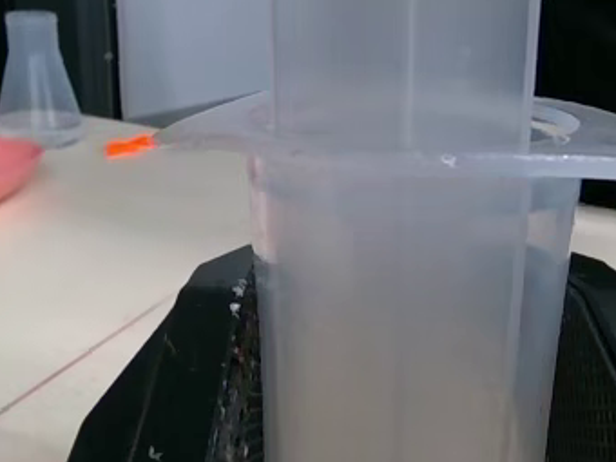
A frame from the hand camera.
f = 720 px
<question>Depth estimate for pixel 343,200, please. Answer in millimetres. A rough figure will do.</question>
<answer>72 mm</answer>
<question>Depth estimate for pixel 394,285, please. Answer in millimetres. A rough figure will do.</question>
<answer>74 mm</answer>
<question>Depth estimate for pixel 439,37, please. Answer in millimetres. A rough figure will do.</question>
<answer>70 mm</answer>
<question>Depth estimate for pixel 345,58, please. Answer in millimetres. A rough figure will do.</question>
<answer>72 mm</answer>
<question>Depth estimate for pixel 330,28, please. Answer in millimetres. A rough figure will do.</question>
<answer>72 mm</answer>
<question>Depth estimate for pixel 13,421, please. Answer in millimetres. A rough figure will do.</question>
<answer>347 mm</answer>
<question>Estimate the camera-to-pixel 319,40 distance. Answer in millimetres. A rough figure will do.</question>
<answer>73 mm</answer>
